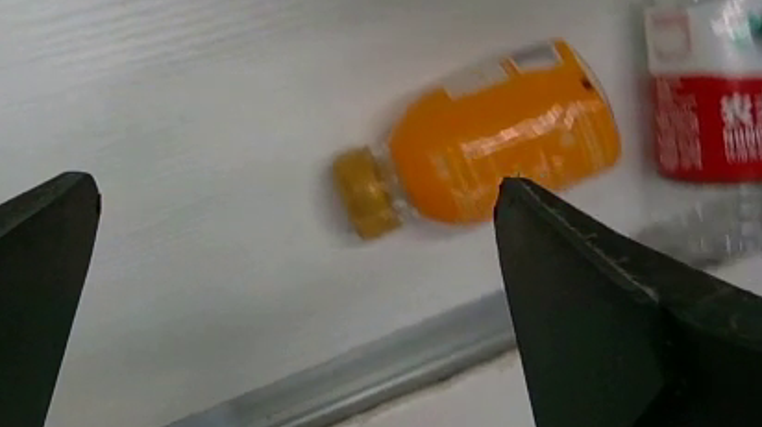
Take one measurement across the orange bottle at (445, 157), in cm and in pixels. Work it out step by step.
Physical size ≈ 11.6 cm
Opposite edges: (342, 200), (602, 93)
Size in pixels = √((602 - 342)² + (200 - 93)²) = 281 px
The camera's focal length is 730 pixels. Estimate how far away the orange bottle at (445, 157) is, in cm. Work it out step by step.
Distance from the camera = focal length · physical size / size in pixels = 730 · 11.6 / 281 = 30.1 cm
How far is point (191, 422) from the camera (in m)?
0.334
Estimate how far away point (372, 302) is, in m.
0.351
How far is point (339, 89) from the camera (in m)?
0.342
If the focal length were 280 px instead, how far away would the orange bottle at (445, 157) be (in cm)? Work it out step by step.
Distance from the camera = focal length · physical size / size in pixels = 280 · 11.6 / 281 = 11.6 cm
